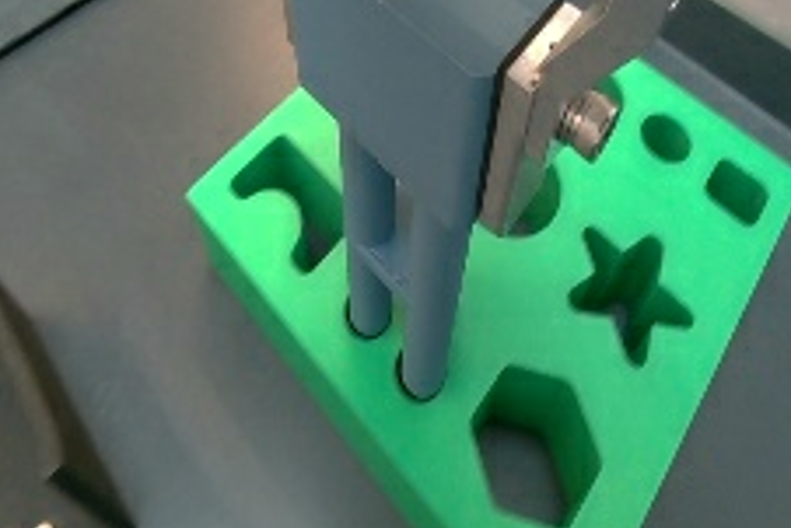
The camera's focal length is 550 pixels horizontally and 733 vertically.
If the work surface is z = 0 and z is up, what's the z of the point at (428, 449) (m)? 0.050 m
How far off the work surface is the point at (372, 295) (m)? 0.080 m
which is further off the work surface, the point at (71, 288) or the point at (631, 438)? the point at (631, 438)
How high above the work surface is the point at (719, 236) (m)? 0.049 m
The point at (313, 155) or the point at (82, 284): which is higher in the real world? the point at (313, 155)
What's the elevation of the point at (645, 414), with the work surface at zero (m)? 0.050 m
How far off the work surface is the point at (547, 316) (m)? 0.049 m
